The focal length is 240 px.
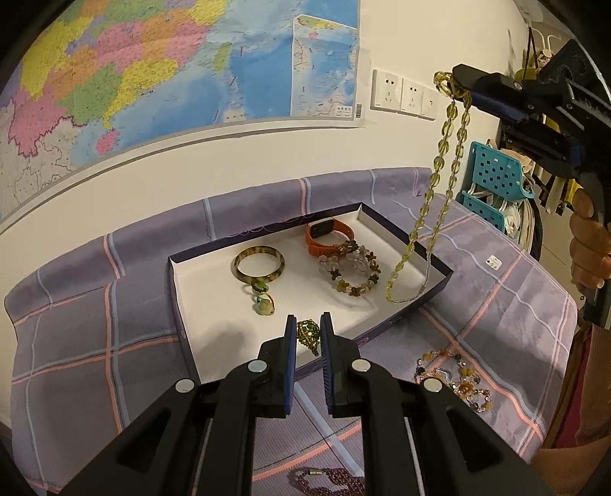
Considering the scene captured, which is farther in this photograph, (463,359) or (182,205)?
(182,205)

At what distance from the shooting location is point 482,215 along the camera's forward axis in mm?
720

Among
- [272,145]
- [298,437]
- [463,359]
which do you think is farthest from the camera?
[272,145]

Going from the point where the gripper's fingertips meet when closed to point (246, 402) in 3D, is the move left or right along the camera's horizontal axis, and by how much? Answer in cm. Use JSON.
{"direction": "left", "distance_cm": 1.8}

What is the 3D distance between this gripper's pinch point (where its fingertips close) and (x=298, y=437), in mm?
102

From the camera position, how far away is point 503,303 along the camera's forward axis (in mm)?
246

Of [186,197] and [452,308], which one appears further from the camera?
[186,197]

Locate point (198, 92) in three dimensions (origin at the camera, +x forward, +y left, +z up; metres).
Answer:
(0.228, 0.144, 0.230)

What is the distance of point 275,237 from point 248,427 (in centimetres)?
27.6

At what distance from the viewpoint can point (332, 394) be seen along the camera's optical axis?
0.069 metres

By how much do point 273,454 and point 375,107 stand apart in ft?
1.798

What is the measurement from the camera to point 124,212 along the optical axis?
26.7cm

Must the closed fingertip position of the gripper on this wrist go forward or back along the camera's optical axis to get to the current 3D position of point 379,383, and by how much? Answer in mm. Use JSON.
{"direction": "back", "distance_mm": 64}

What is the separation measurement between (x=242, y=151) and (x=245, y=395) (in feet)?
1.131

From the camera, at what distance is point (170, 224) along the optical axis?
0.993ft

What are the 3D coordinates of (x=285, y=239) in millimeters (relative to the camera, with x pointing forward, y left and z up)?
(322, 29, 33)

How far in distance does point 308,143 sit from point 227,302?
0.973 ft

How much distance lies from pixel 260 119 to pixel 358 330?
319 mm

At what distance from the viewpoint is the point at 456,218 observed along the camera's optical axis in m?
0.416

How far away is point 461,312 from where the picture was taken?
0.240m

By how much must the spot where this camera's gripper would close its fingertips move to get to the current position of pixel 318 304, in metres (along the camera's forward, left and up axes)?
(0.116, -0.013, -0.008)

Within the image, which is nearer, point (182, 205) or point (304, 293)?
point (304, 293)

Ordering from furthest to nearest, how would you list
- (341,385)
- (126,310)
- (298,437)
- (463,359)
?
(126,310) → (463,359) → (298,437) → (341,385)

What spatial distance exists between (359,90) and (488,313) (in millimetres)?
429

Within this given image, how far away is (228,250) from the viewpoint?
287 mm

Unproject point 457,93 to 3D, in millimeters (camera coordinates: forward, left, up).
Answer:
(87, -88, 99)

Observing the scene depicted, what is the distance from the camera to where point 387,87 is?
0.355 metres
